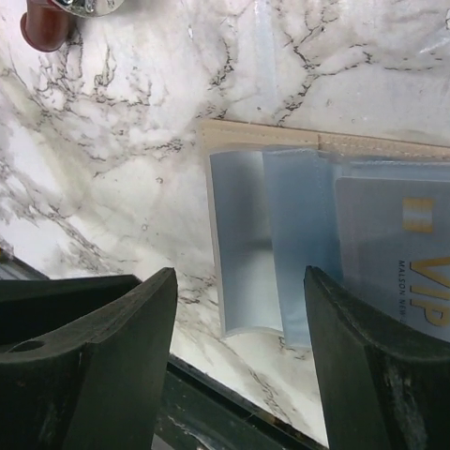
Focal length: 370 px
- the card holder at <262, 141> forward distance from tips along the approach axis (m): 0.041
- the grey VIP card at <430, 262> left-right offset from the jaws (m; positive means right): +0.059
